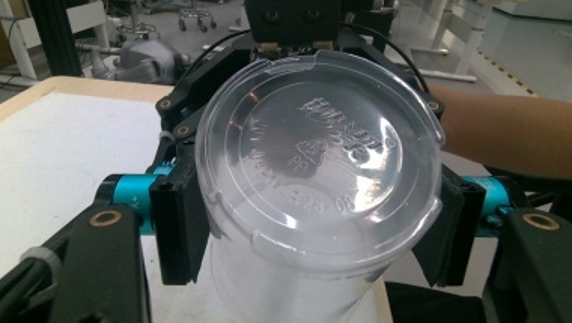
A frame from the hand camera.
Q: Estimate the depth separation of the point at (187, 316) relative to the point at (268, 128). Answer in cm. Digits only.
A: 16.6
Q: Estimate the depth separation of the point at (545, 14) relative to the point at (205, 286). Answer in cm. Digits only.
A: 425.7
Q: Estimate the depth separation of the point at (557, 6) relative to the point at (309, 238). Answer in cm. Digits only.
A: 437.6
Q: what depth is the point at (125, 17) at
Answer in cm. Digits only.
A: 300.0
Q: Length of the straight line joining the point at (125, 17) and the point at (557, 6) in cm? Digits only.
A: 539.9
